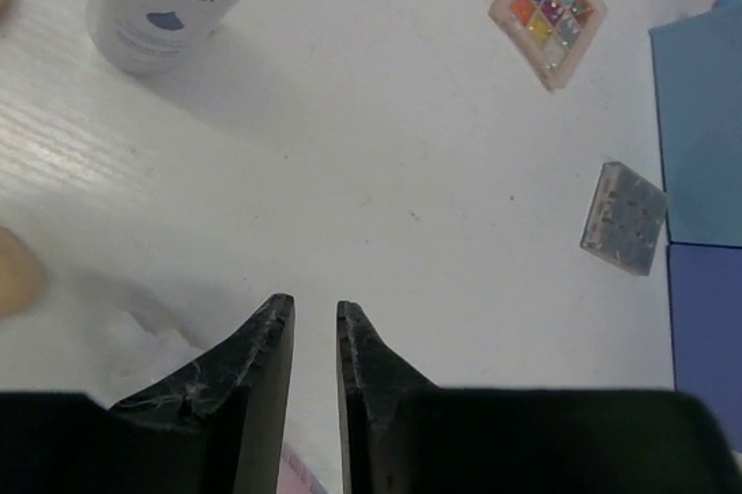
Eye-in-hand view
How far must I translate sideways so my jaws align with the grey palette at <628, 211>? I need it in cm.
My estimate is 21.5 cm right.

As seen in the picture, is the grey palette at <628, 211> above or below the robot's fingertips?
In the picture, the grey palette at <628, 211> is above the robot's fingertips.

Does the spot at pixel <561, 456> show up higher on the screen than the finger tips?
No.

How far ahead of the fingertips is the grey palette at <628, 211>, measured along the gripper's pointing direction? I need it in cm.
The grey palette at <628, 211>: 18.3 cm.

